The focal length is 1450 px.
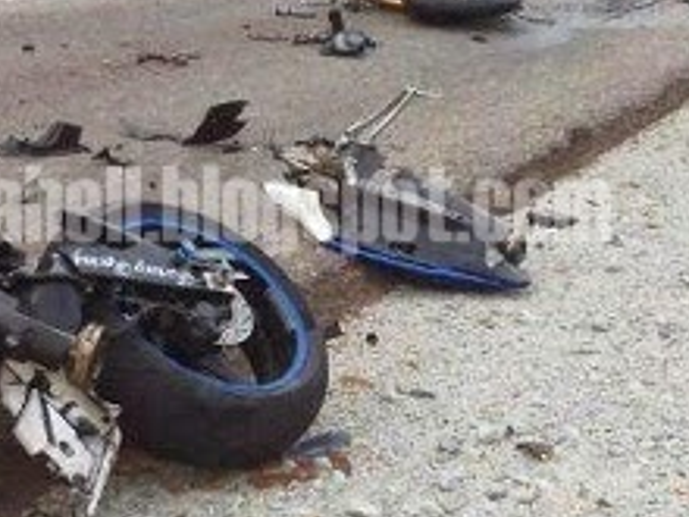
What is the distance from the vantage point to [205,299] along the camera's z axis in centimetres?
346

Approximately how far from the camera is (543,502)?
3.36 meters

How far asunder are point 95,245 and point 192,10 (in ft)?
20.3

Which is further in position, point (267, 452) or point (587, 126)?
point (587, 126)

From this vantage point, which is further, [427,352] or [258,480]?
[427,352]

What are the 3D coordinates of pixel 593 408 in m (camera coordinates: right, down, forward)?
(0.64, 0.39, 3.84)

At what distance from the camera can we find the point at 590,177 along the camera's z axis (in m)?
6.00

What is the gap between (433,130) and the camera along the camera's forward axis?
21.7 ft

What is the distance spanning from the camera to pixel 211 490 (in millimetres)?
3364

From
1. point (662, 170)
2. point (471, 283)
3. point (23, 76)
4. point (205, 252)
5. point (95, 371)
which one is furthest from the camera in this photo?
point (23, 76)

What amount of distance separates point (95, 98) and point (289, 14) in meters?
2.53

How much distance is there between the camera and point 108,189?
5620 mm

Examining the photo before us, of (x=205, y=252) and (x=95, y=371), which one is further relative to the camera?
(x=205, y=252)

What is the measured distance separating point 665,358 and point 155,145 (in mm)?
2729

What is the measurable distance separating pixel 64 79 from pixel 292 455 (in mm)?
4158

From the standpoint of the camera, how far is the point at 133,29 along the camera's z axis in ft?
28.3

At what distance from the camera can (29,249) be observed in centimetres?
469

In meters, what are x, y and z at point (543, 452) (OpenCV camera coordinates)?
(0.48, 0.47, 3.59)

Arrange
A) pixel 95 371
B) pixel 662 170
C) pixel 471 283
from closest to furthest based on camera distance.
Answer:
1. pixel 95 371
2. pixel 471 283
3. pixel 662 170

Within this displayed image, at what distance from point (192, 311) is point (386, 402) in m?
0.68

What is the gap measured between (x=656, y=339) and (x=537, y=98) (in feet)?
10.1

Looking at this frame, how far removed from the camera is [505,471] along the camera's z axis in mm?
3494

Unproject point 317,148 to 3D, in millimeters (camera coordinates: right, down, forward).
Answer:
(-104, -421, 5558)
